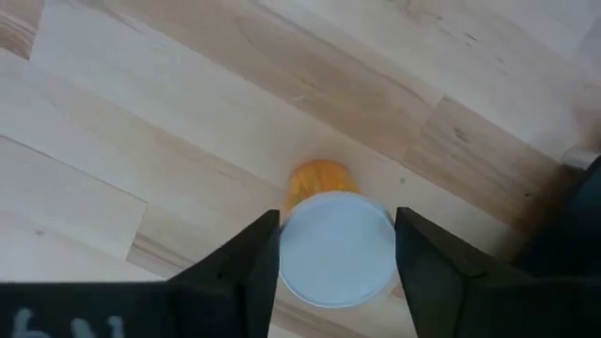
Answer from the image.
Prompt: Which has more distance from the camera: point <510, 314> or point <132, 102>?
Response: point <132, 102>

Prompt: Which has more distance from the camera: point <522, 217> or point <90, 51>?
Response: point <522, 217>

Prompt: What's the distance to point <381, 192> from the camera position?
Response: ~0.171 m

